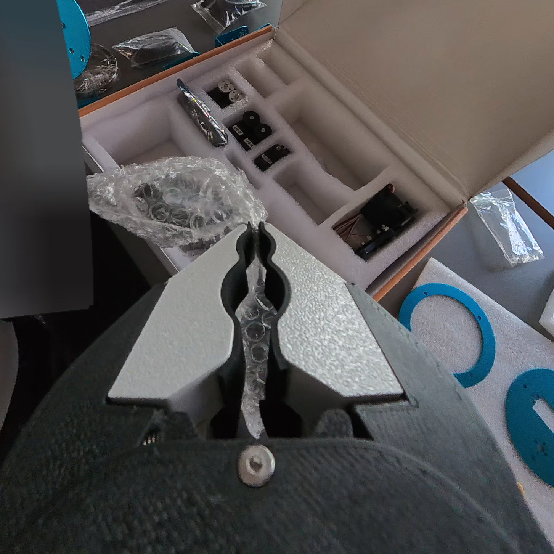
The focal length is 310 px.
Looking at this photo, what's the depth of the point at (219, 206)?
14.6 centimeters
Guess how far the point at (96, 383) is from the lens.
6.7 centimeters
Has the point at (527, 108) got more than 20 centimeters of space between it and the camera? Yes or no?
Yes
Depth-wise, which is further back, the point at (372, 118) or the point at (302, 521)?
The point at (372, 118)
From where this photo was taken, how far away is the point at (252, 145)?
34.4 centimeters
